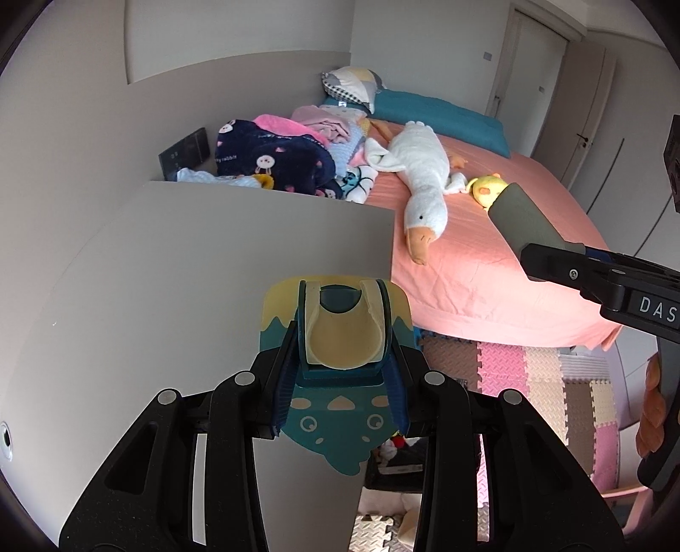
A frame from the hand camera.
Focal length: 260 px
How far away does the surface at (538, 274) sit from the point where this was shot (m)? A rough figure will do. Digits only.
0.12

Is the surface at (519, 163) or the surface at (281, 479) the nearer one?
surface at (281, 479)

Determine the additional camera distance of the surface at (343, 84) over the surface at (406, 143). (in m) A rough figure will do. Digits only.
0.42

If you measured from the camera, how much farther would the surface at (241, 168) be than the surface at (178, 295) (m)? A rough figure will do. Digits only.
0.30

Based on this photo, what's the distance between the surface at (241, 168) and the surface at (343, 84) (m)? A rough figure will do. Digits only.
1.31

